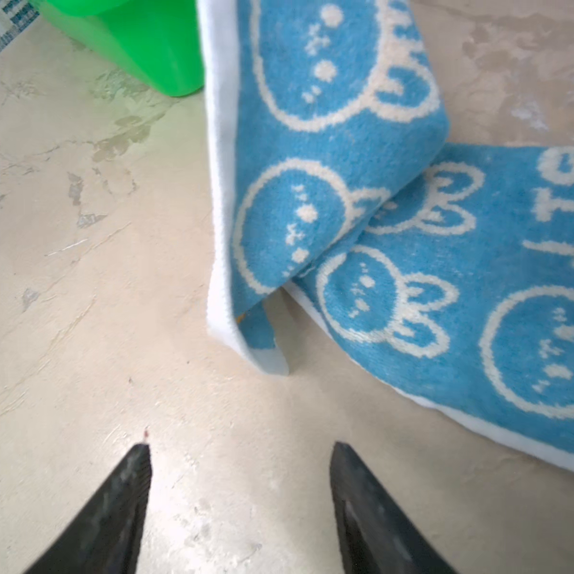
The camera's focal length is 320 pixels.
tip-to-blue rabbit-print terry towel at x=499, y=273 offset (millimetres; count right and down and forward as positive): [115, -27, 65]
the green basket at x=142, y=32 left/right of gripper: left
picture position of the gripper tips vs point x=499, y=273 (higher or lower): lower
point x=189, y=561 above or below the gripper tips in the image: below
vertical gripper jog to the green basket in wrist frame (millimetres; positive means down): -130
